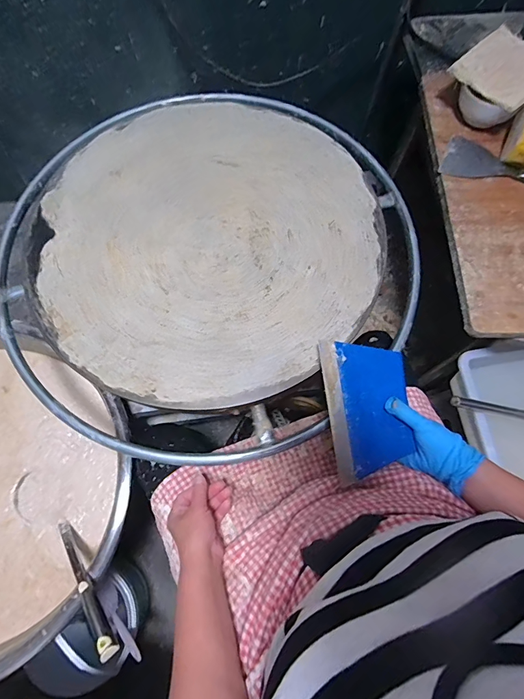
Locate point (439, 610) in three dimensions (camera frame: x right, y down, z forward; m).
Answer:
(0.113, 0.167, 0.240)

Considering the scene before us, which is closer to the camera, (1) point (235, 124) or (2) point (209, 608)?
(2) point (209, 608)

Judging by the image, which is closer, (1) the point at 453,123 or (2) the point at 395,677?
(2) the point at 395,677

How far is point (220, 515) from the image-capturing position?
523 millimetres

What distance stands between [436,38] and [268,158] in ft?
1.79

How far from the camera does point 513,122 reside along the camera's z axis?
0.70m

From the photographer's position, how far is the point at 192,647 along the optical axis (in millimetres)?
380

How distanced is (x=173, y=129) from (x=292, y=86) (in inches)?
21.34

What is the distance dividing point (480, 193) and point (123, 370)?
672mm

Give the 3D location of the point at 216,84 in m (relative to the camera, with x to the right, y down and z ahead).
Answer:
(-0.120, -0.691, 1.002)

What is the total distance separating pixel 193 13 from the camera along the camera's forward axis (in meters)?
0.88

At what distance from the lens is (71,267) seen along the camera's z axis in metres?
0.59

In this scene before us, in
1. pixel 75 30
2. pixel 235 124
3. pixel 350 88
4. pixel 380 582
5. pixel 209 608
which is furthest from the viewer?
pixel 350 88

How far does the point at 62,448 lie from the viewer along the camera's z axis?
2.364ft

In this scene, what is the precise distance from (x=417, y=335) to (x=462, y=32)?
753 mm

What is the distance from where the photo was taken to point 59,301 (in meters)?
0.57

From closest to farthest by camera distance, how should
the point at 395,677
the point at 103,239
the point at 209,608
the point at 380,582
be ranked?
the point at 395,677
the point at 380,582
the point at 209,608
the point at 103,239

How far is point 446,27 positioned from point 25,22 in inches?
37.28

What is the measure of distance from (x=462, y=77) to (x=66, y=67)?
0.91m

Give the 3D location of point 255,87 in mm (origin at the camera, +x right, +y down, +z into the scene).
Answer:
(-17, -708, 1039)

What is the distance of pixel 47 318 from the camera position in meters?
0.57

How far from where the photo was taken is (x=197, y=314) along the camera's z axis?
0.57 m

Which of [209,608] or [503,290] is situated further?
[503,290]
